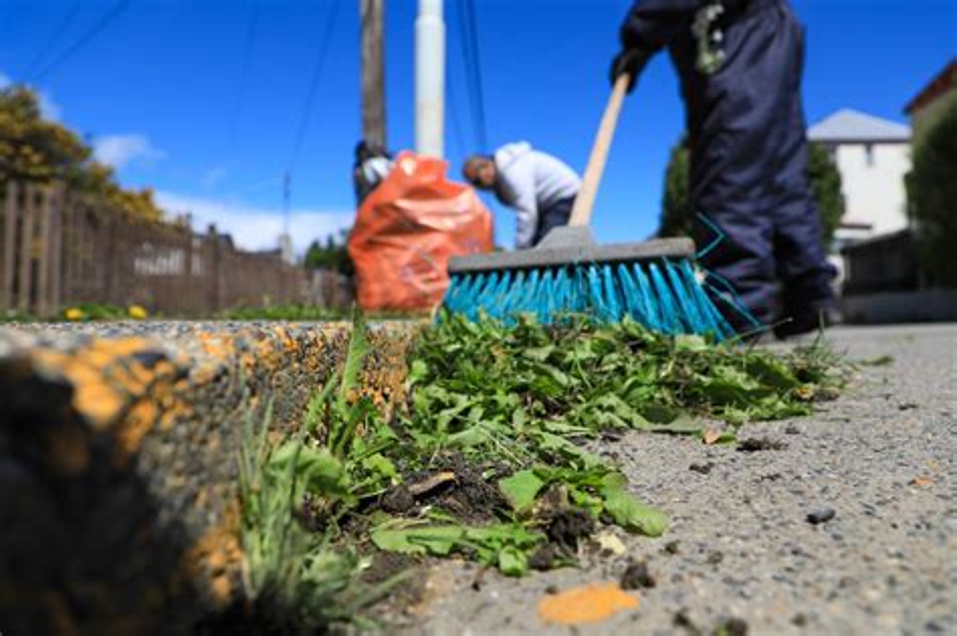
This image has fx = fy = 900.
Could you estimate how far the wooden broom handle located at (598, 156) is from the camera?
1.69 m
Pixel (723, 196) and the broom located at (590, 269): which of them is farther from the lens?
Pixel (723, 196)
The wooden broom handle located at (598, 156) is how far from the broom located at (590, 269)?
0.37 m
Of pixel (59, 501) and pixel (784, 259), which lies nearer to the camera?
Pixel (59, 501)
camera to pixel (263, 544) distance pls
0.86 m
